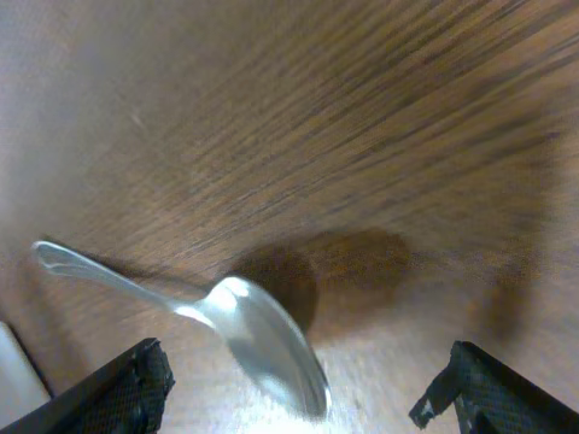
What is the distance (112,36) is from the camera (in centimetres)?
13.5

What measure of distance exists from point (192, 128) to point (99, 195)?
6.8 cm

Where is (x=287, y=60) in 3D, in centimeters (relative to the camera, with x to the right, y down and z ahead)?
(0.0, -4.1, 10.2)

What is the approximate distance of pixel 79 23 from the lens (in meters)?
0.14

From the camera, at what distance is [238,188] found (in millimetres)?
125

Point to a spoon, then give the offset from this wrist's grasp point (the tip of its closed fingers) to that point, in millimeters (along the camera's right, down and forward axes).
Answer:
(270, 347), offset (-10, 10, 40)

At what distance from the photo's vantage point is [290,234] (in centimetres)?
11.9

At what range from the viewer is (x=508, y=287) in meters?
0.09

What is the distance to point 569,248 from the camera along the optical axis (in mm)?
79

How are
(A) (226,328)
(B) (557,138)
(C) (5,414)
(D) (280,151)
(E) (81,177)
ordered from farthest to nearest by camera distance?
1. (C) (5,414)
2. (E) (81,177)
3. (A) (226,328)
4. (D) (280,151)
5. (B) (557,138)

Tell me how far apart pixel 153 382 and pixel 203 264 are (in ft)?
0.20

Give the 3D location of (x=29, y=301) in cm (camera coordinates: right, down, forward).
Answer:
(-16.4, 5.4, 25.2)

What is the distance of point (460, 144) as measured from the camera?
0.09m

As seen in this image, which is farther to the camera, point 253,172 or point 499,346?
point 253,172

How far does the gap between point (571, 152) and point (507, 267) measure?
1.11 inches

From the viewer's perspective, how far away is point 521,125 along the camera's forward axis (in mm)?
78

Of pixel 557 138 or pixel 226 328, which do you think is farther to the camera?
pixel 226 328
